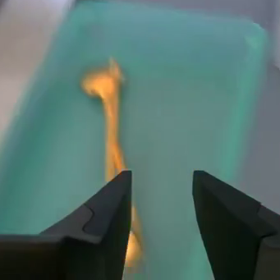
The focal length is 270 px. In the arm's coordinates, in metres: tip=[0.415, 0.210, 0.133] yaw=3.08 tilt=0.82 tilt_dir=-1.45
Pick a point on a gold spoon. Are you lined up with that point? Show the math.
Gold spoon: pixel (108, 115)
Where the gripper would land, going straight down: (179, 224)
Gap right in the picture ≈ -0.065 m
Gap up in the picture ≈ 0.107 m
Picture right, in the arm's axes = (cos(yaw), sin(yaw)) = (cos(3.08), sin(3.08)) = (-0.998, 0.062)
Picture up, in the arm's axes = (-sin(yaw), cos(yaw)) = (-0.062, -0.998)
Move = gap right × picture right + gap up × picture up = -0.065 × (-0.998, 0.062) + 0.107 × (-0.062, -0.998) = (0.058, -0.111) m
New position = tip + move = (0.415, 0.210) + (0.058, -0.111) = (0.473, 0.099) m
Length of the move = √(0.058² + (-0.111)²) = 0.125 m
Lined up (within 0.02 m)? 0.125 ≥ 0.02, so no
